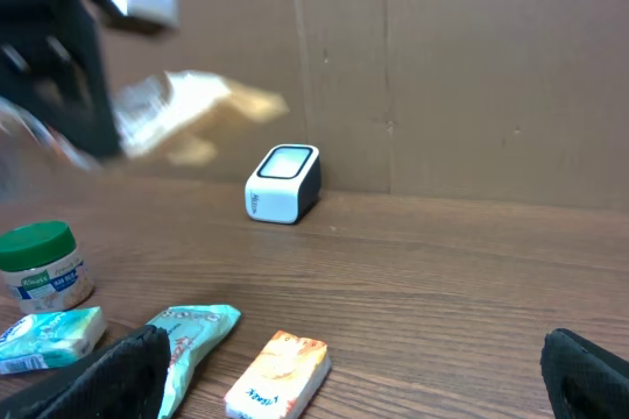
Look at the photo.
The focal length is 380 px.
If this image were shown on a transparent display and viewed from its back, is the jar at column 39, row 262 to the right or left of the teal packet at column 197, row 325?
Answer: right
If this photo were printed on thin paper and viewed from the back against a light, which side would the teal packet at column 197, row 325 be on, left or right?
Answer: right
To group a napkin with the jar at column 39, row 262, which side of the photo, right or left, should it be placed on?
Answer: left
